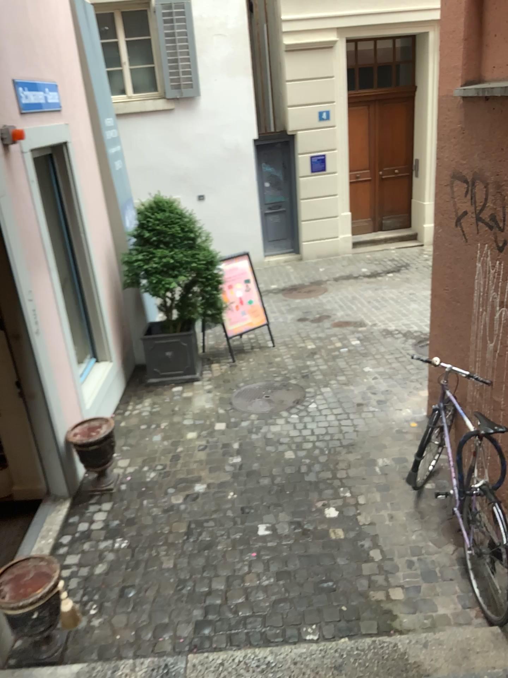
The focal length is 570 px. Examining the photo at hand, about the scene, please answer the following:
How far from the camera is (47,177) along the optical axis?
14.1 ft

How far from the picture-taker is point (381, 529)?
3.56 m

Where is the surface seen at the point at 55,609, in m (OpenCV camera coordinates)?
(-0.99, 1.40, 2.86)

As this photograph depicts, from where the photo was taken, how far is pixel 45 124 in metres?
4.26

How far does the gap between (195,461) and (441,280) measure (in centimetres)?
228

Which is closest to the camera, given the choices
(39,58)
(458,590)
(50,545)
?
(458,590)

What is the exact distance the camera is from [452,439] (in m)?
3.54

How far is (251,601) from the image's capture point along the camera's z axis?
3131 millimetres

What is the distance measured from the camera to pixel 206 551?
11.6 ft

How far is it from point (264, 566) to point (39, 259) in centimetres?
246

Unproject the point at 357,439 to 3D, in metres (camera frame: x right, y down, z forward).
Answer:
(0.83, 0.85, 4.49)

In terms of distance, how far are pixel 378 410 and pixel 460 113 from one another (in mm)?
2477

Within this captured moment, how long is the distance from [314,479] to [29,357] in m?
2.15

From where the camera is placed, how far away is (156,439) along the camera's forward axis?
4.81m

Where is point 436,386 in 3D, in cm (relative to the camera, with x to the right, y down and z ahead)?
(133, 40, 411)

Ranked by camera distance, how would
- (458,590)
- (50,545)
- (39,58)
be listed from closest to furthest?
(458,590)
(50,545)
(39,58)

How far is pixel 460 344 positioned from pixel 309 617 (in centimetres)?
190

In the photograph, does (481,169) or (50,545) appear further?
(50,545)

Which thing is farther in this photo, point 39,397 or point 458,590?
point 39,397

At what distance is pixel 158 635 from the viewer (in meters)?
2.94

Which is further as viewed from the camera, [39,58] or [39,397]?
[39,58]

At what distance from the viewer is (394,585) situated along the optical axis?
3139 mm

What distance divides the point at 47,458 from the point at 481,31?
3.88m
